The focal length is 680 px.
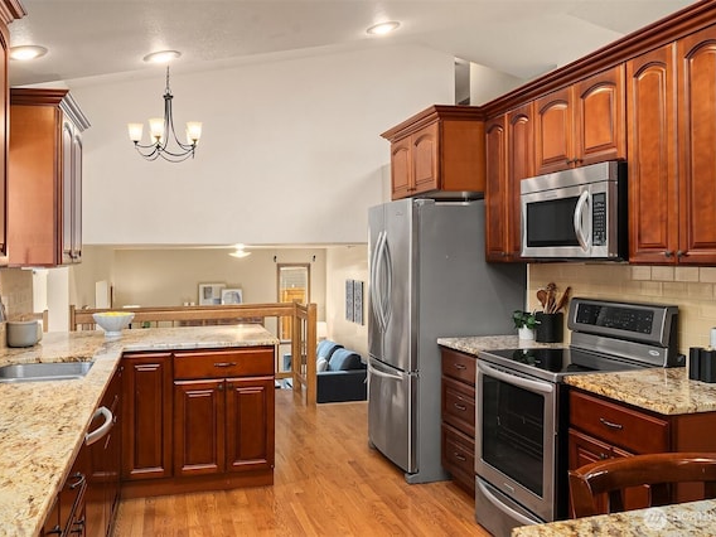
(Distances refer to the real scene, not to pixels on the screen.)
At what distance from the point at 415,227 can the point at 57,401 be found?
235cm

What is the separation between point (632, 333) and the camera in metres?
3.25

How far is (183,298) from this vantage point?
1203 cm

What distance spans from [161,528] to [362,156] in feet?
13.4

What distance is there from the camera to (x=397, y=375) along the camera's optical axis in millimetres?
4263

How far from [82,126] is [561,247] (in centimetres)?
303

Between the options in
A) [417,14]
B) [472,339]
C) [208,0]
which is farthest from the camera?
[472,339]

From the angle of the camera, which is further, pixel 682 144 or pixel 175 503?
pixel 175 503

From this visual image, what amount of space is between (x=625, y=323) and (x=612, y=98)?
1.07 metres

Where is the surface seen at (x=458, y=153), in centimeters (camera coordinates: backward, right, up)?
(-421, 62, 72)

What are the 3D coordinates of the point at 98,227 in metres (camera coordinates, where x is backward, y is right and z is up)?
(-6.03, -2.31, 0.37)

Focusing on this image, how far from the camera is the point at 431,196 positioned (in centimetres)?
454

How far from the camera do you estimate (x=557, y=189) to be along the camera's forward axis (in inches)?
132

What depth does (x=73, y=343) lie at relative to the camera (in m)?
3.89

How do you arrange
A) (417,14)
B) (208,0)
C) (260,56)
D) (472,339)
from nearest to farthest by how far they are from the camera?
(208,0) < (417,14) < (472,339) < (260,56)

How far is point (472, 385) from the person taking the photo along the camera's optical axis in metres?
3.79

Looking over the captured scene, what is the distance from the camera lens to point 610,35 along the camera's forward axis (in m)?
4.60

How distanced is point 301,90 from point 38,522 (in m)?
5.59

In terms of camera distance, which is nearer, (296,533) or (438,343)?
(296,533)

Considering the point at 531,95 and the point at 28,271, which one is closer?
the point at 531,95

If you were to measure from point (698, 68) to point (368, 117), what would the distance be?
4233mm

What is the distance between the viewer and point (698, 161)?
8.50ft

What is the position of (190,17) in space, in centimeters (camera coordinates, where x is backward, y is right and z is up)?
(-271, -67, 101)
